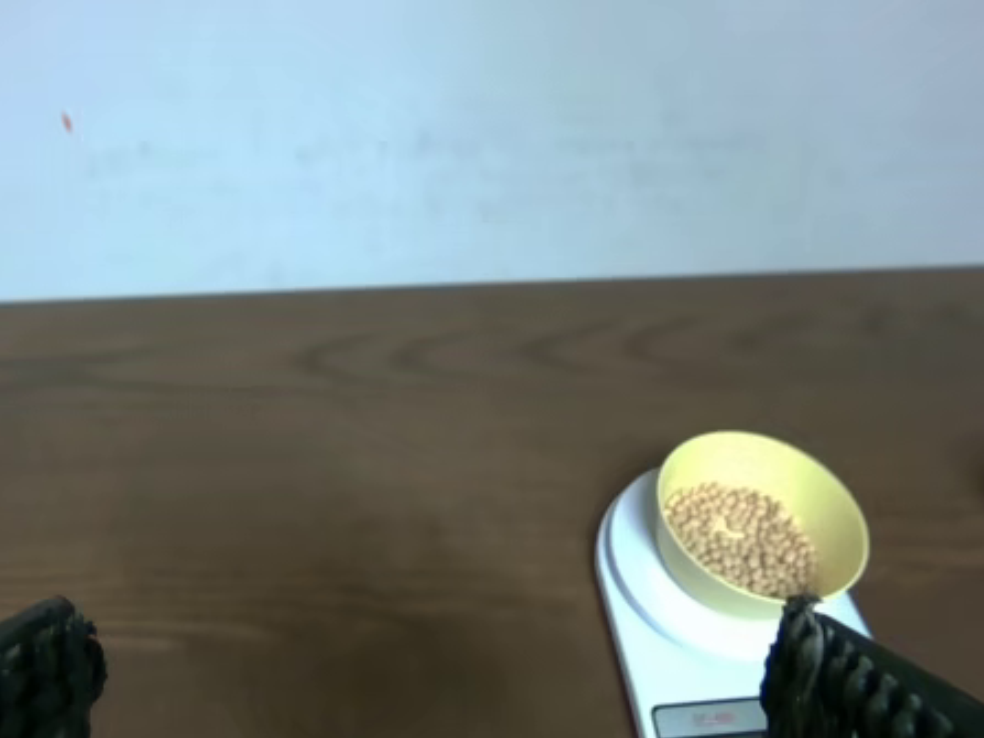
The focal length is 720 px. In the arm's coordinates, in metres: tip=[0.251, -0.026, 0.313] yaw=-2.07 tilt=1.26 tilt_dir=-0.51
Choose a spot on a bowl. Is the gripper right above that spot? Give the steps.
Bowl: pixel (760, 463)
Going straight down, the gripper lands: below the picture
Gap right in the picture ≈ 0.209 m
Gap up in the picture ≈ 0.251 m
Picture right, in the arm's axes = (cos(yaw), sin(yaw)) = (cos(-2.07), sin(-2.07)) = (-0.479, -0.878)
Picture up, in the arm's axes = (-sin(yaw), cos(yaw)) = (0.878, -0.479)
Move = gap right · picture right + gap up · picture up = 0.209 · (-0.479, -0.878) + 0.251 · (0.878, -0.479) = (0.120, -0.304) m
Goal = tip + move = (0.251, -0.026) + (0.120, -0.304) = (0.371, -0.330) m
Length of the move = √(0.120² + (-0.304)²) = 0.327 m
Lined up (within 0.02 m)? 0.327 ≥ 0.02, so no
